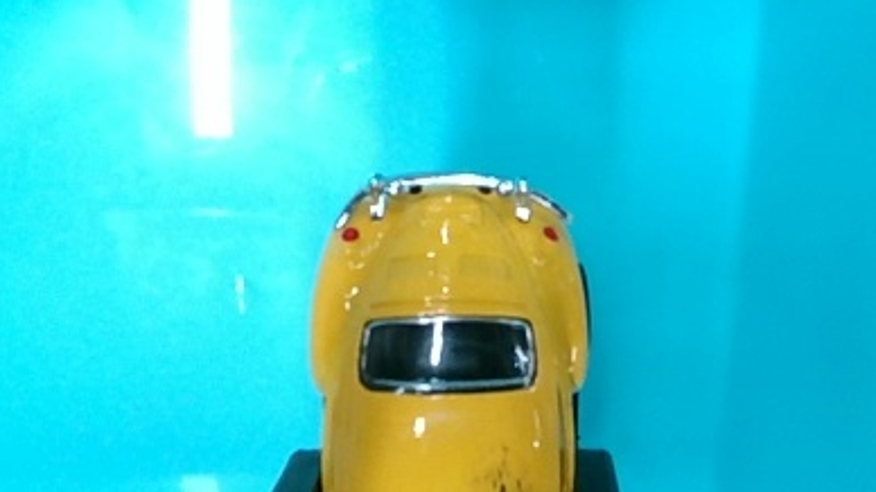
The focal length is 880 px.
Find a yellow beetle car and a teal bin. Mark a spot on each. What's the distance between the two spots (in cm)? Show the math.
Yellow beetle car: at (448, 317), depth ≈ 13.3 cm
Teal bin: at (114, 21), depth ≈ 24.0 cm
Difference in the image plane ≈ 11.7 cm
Depth difference = 24.0 - 13.3 = 10.7 cm
Total distance = √(difference in the image plane² + depth difference²) = √(11.7² + 10.7²) = 15.9 cm
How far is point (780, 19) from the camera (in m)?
0.249
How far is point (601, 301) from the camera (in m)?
0.274
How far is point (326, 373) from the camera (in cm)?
14.8
